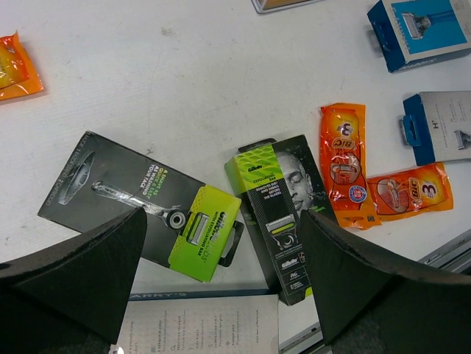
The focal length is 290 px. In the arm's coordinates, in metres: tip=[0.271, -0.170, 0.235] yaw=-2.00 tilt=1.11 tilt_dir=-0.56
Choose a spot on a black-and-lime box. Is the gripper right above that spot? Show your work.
Black-and-lime box: pixel (283, 214)
Spot straight below the gripper: (190, 227)
Gap right in the image ≈ 0.105 m
Gap up in the image ≈ 0.017 m
Image right, in the arm's axes = (cos(yaw), sin(yaw)) = (cos(-2.00), sin(-2.00)) = (-0.416, -0.909)
Image up, in the arm's axes = (-sin(yaw), cos(yaw)) = (0.909, -0.416)
Move = gap right * image right + gap up * image up = 0.105 * (-0.416, -0.909) + 0.017 * (0.909, -0.416) = (-0.028, -0.103) m
Target = tip + move = (0.271, -0.170) + (-0.028, -0.103) = (0.243, -0.273) m
Distance to move = sqrt((-0.028)^2 + (-0.103)^2) = 0.107 m
Lined up (within 0.02 m)? 0.107 >= 0.02, so no
